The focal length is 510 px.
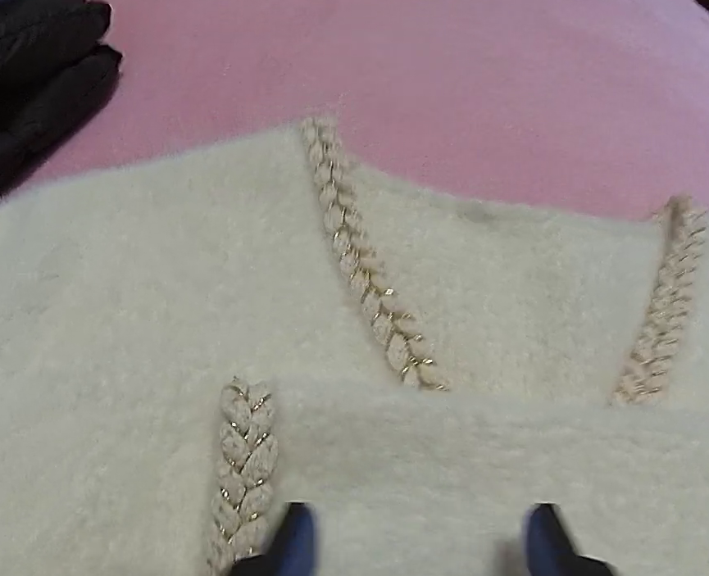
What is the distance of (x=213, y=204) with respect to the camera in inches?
7.51

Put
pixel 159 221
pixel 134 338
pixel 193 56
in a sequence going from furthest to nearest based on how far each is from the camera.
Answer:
pixel 193 56 > pixel 159 221 > pixel 134 338

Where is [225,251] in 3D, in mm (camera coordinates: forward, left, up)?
(179, 46, 14)

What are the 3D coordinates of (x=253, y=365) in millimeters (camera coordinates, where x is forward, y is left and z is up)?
(152, 31, -23)

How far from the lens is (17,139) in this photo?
212 millimetres

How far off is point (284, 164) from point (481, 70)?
17.1 cm

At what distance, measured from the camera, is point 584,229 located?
203 mm

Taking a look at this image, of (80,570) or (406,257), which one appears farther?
(406,257)

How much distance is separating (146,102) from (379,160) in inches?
5.29

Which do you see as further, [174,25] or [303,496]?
[174,25]

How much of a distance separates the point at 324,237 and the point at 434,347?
2.25 inches

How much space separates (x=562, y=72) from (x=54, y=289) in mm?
333

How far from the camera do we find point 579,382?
15.9 cm

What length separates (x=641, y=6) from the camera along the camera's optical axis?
544 millimetres

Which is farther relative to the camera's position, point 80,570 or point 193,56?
point 193,56

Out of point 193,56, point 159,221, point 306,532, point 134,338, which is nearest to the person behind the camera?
point 306,532

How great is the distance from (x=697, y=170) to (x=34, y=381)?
36.3cm

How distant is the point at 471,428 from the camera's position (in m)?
0.14

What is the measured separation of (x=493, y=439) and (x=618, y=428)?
1.76 inches

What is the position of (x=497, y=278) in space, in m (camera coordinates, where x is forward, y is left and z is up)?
(0.181, -0.052, 0.004)

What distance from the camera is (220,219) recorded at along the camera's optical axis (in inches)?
7.36

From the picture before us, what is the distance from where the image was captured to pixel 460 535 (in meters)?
0.12

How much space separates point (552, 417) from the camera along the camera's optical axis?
0.470 ft
